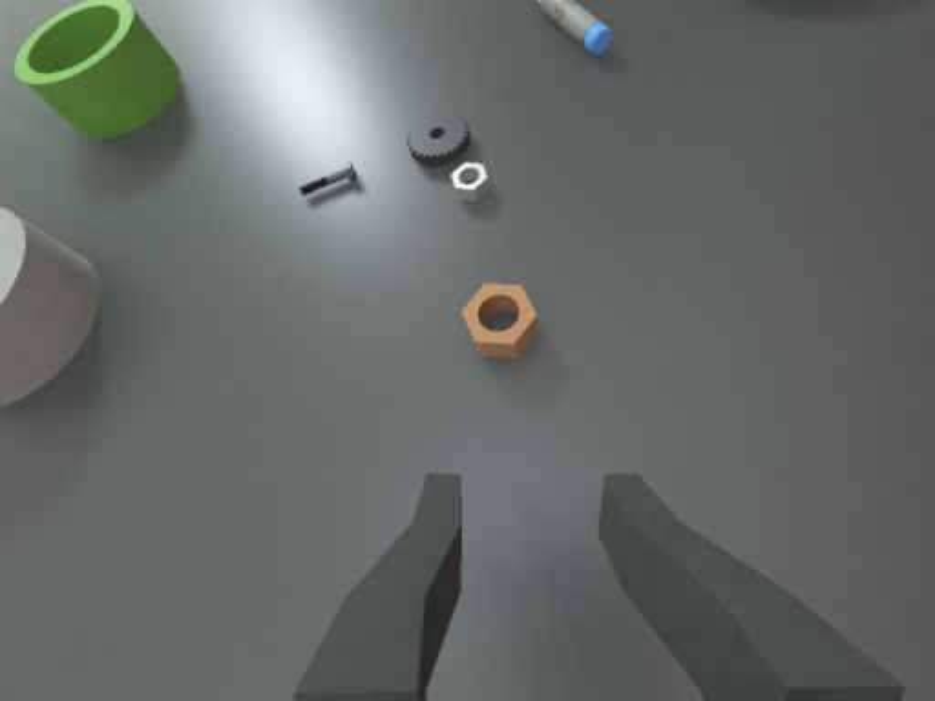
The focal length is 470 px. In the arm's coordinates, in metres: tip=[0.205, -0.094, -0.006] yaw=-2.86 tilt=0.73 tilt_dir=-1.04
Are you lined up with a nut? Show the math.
Nut: pixel (497, 303)
Where the gripper would land if it went straight down: (542, 524)
Offset right in the image ≈ -0.015 m
Offset up in the image ≈ 0.105 m
Image right, in the arm's axes = (cos(yaw), sin(yaw)) = (cos(-2.86), sin(-2.86)) = (-0.961, -0.278)
Image up, in the arm's axes = (-sin(yaw), cos(yaw)) = (0.278, -0.961)
Move = offset right × image right + offset up × image up = -0.015 × (-0.961, -0.278) + 0.105 × (0.278, -0.961) = (0.044, -0.097) m
Goal = tip + move = (0.205, -0.094) + (0.044, -0.097) = (0.249, -0.191) m
Distance to move = √(0.044² + (-0.097)²) = 0.107 m
Lined up (within 0.02 m)? 0.107 ≥ 0.02, so no
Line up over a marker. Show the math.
Marker: pixel (579, 24)
Where the gripper would land if it went straight down: (542, 524)
Offset right in the image ≈ 0.043 m
Offset up in the image ≈ 0.305 m
Image right, in the arm's axes = (cos(yaw), sin(yaw)) = (cos(-2.86), sin(-2.86)) = (-0.961, -0.278)
Image up, in the arm's axes = (-sin(yaw), cos(yaw)) = (0.278, -0.961)
Move = offset right × image right + offset up × image up = 0.043 × (-0.961, -0.278) + 0.305 × (0.278, -0.961) = (0.043, -0.305) m
Goal = tip + move = (0.205, -0.094) + (0.043, -0.305) = (0.248, -0.399) m
Distance to move = √(0.043² + (-0.305)²) = 0.308 m
Already lined up (within 0.02 m)? 0.308 ≥ 0.02, so no
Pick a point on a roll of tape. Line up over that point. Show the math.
Roll of tape: pixel (105, 81)
Where the gripper would land if it went straight down: (542, 524)
Offset right in the image ≈ -0.294 m
Offset up in the image ≈ 0.304 m
Image right, in the arm's axes = (cos(yaw), sin(yaw)) = (cos(-2.86), sin(-2.86)) = (-0.961, -0.278)
Image up, in the arm's axes = (-sin(yaw), cos(yaw)) = (0.278, -0.961)
Move = offset right × image right + offset up × image up = -0.294 × (-0.961, -0.278) + 0.304 × (0.278, -0.961) = (0.367, -0.210) m
Goal = tip + move = (0.205, -0.094) + (0.367, -0.210) = (0.572, -0.304) m
Distance to move = √(0.367² + (-0.210)²) = 0.423 m
Already lined up (within 0.02 m)? 0.423 ≥ 0.02, so no
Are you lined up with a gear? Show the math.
Gear: pixel (439, 139)
Where the gripper would land if it went straight down: (542, 524)
Offset right in the image ≈ -0.049 m
Offset up in the image ≈ 0.226 m
Image right, in the arm's axes = (cos(yaw), sin(yaw)) = (cos(-2.86), sin(-2.86)) = (-0.961, -0.278)
Image up, in the arm's axes = (-sin(yaw), cos(yaw)) = (0.278, -0.961)
Move = offset right × image right + offset up × image up = -0.049 × (-0.961, -0.278) + 0.226 × (0.278, -0.961) = (0.110, -0.204) m
Goal = tip + move = (0.205, -0.094) + (0.110, -0.204) = (0.315, -0.298) m
Distance to move = √(0.110² + (-0.204)²) = 0.232 m
Lined up (within 0.02 m)? 0.232 ≥ 0.02, so no
